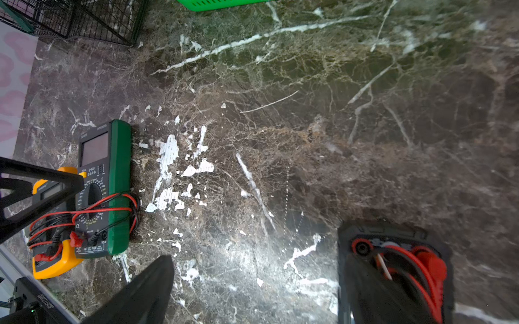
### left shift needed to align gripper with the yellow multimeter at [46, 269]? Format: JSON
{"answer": true}

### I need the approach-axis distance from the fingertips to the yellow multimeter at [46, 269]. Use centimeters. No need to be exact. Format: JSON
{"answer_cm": 9}

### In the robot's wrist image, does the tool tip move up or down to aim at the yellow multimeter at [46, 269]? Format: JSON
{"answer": "down"}

